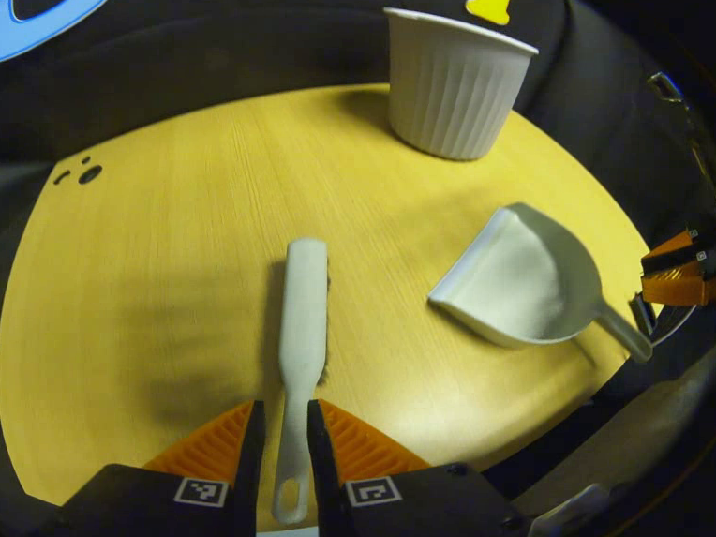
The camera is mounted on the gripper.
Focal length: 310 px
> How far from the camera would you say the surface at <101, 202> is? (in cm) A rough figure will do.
~32 cm.
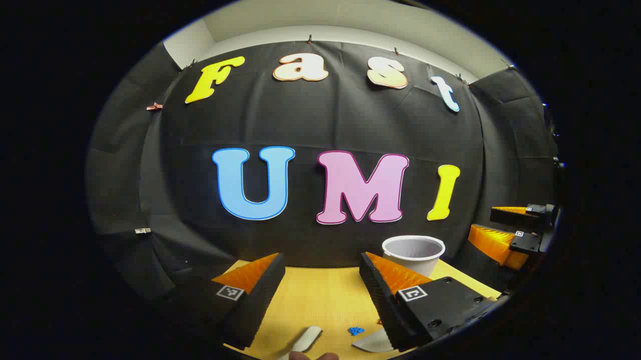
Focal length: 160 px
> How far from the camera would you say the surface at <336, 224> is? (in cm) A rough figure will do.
~58 cm.
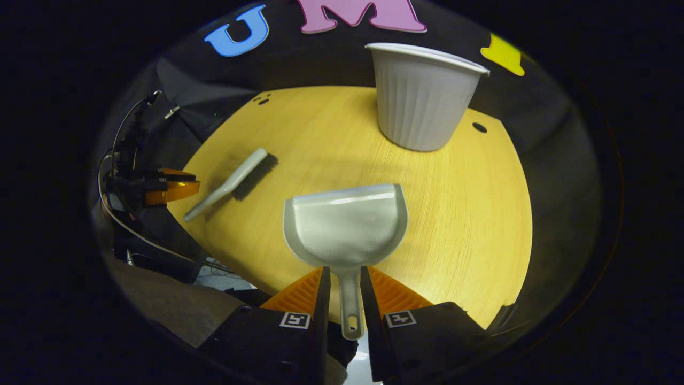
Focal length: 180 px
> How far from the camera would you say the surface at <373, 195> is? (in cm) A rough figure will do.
~29 cm.
